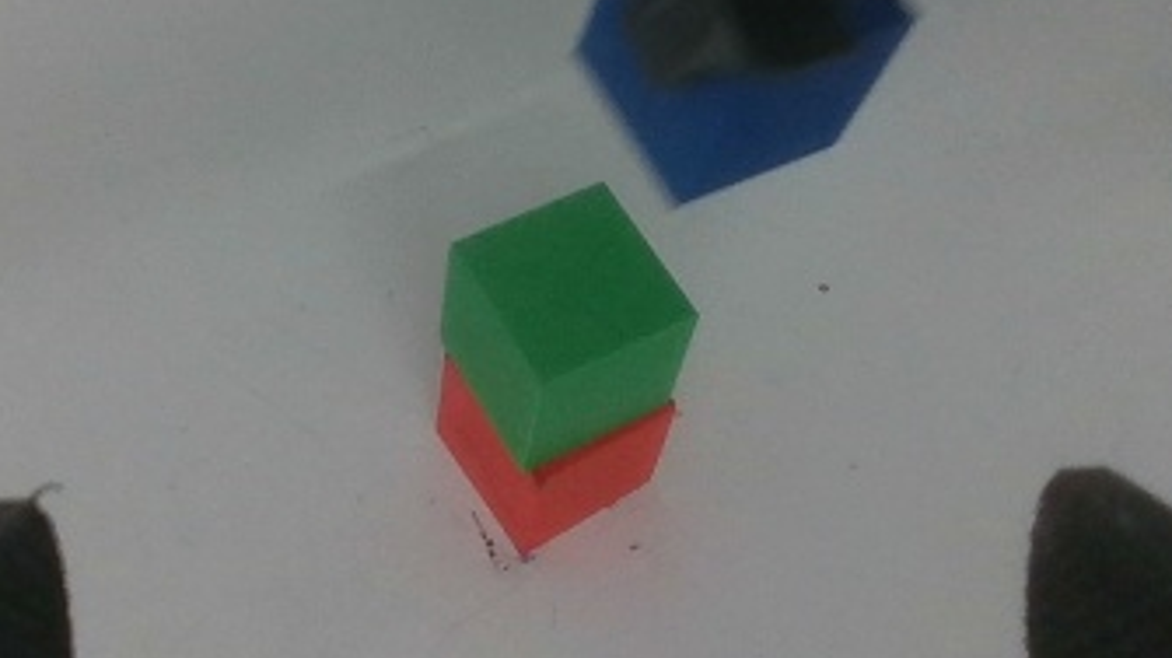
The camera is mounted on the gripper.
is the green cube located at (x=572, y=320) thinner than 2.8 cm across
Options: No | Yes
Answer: No
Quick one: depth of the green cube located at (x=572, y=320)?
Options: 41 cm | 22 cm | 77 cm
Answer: 41 cm
